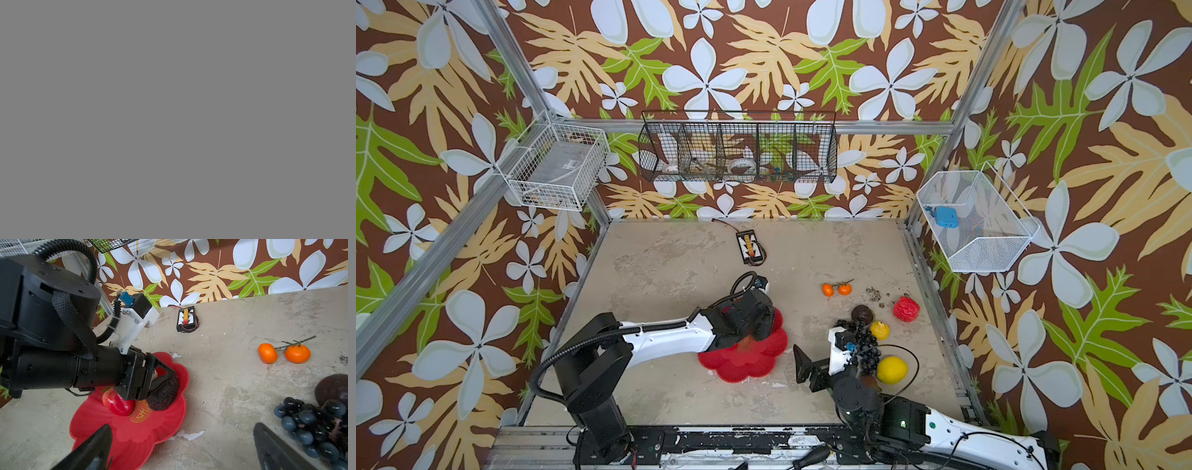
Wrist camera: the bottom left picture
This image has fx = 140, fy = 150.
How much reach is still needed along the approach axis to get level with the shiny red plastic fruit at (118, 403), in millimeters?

about 169 mm

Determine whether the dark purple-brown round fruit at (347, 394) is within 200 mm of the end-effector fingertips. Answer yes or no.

no

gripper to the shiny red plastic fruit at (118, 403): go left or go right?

left

